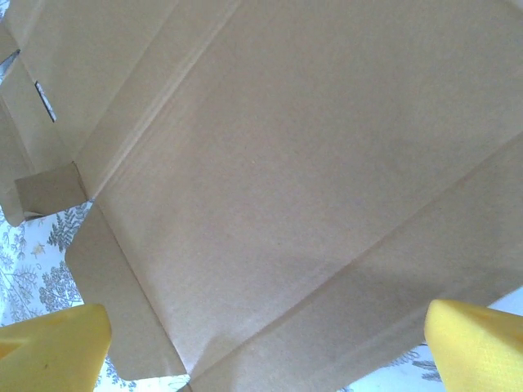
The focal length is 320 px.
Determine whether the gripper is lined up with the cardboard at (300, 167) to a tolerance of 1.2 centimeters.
no

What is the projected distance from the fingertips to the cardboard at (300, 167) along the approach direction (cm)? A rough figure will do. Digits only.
10

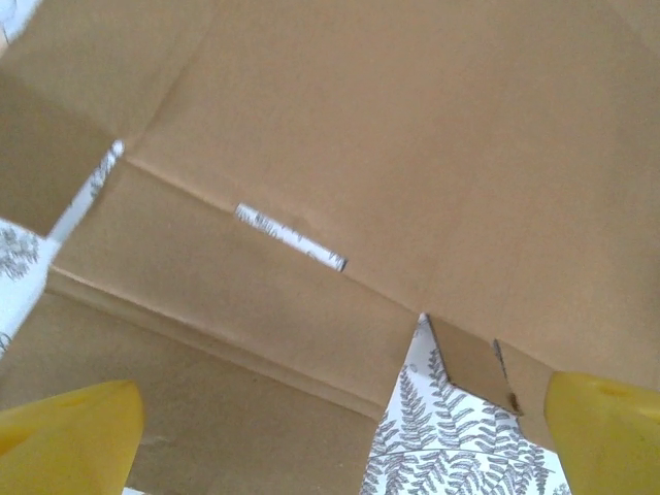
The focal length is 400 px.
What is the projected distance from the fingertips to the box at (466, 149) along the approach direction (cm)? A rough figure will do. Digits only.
17

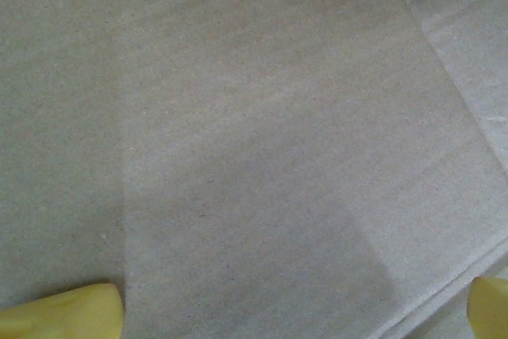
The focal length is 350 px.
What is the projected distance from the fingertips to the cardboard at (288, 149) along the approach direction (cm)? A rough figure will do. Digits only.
4

